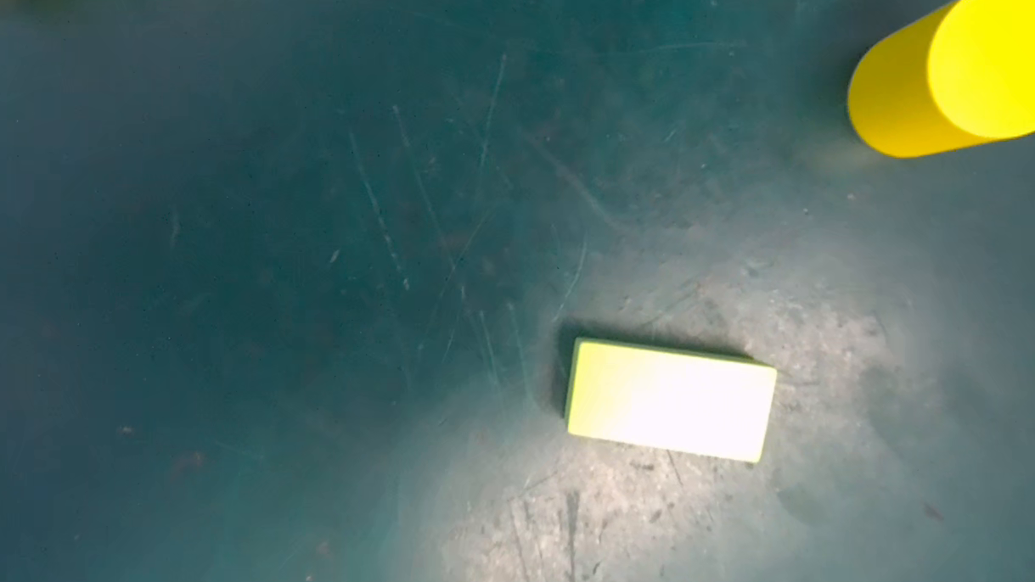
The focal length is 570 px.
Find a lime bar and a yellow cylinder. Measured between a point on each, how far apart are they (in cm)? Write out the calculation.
Lime bar: at (688, 402), depth ≈ 15.0 cm
Yellow cylinder: at (981, 73), depth ≈ 11.8 cm
Offset in the image plane ≈ 8.4 cm
Depth offset = 15.0 - 11.8 = 3.2 cm
Total distance = sqrt(offset in the image plane^2 + depth offset^2) = sqrt(8.4^2 + 3.2^2) = 9.0 cm
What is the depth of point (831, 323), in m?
0.15
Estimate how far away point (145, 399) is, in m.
0.19
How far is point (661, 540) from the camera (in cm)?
16.7
